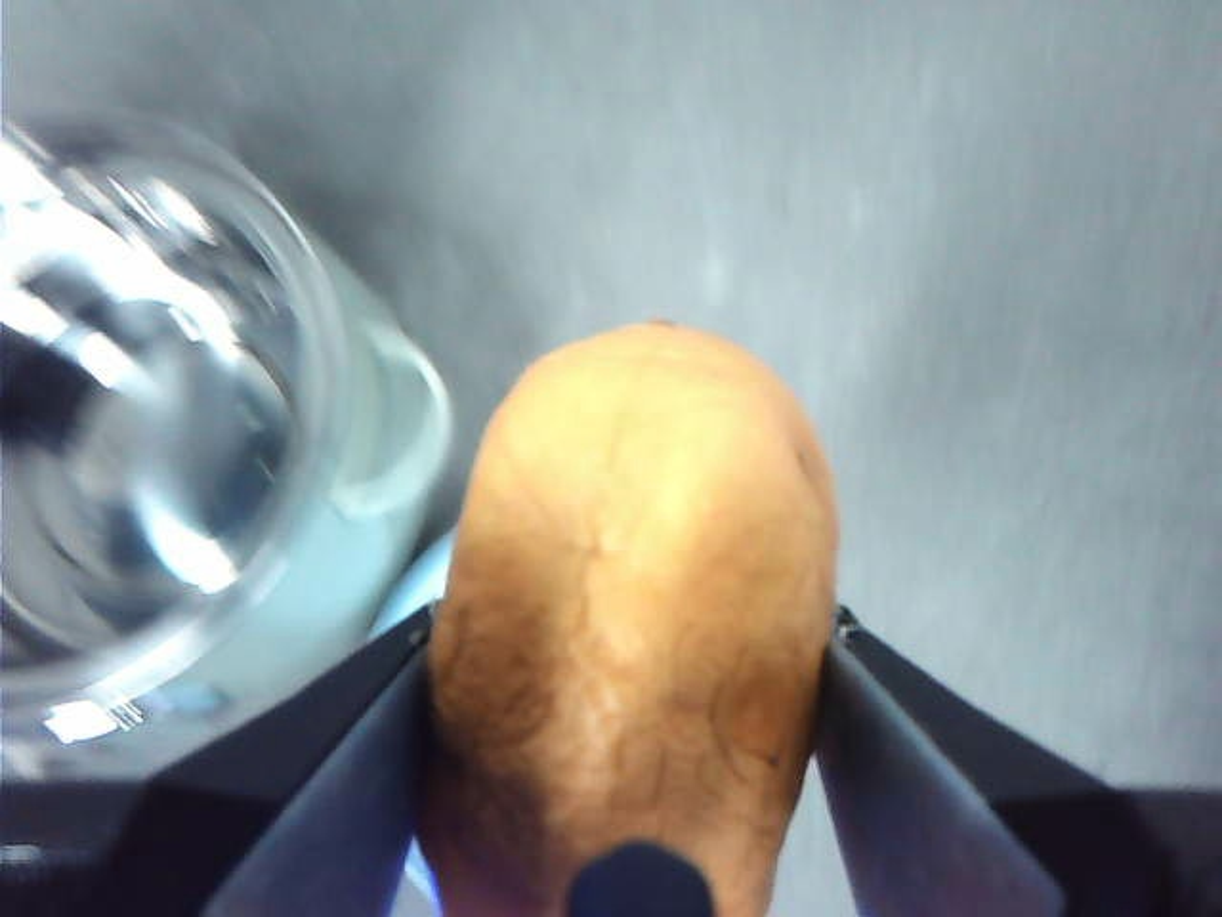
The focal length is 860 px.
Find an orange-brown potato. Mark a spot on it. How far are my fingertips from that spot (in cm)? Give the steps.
Where the fingertips would meet: pixel (625, 622), depth ≈ 13.4 cm
Orange-brown potato: pixel (631, 612), depth ≈ 9.1 cm
Ahead = object depth − fingertip depth = 9.1 − 13.4 = -4.3 cm
Right of the fingertips ≈ 0.1 cm
Down from the fingertips ≈ -0.9 cm
Distance = √(ahead² + right² + down²) = √((-4.3)² + 0.1² + (-0.9)²) = 4.4 cm
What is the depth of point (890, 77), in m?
0.473
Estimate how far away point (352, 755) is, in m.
0.090
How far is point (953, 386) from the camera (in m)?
0.435
